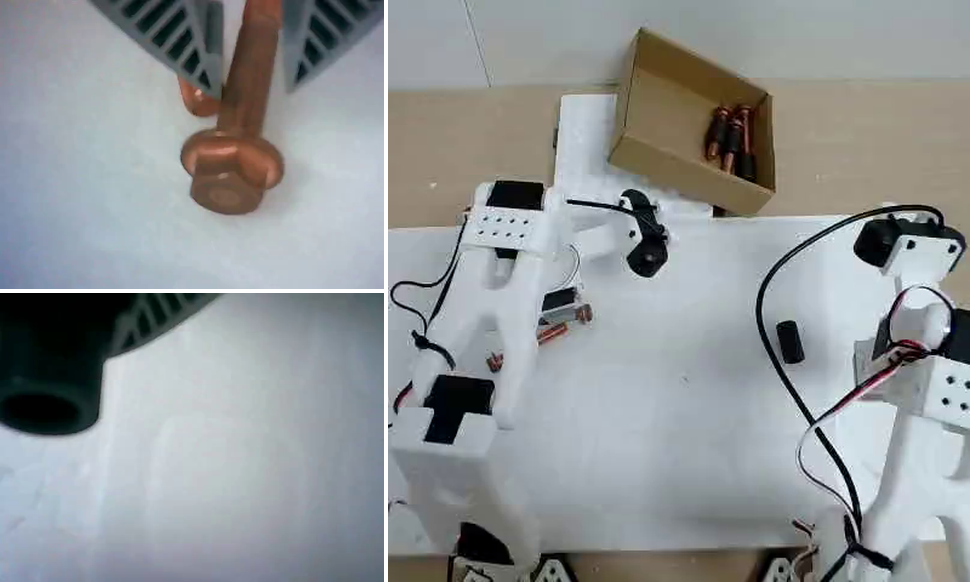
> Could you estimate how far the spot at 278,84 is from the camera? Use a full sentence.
The estimated depth of the spot at 278,84 from the camera is 15.9 cm.
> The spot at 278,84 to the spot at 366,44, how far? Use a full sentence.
The Euclidean distance from the spot at 278,84 to the spot at 366,44 measures 5.2 cm.
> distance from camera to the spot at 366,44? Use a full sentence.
The estimated depth of the spot at 366,44 from the camera is 15.2 cm.
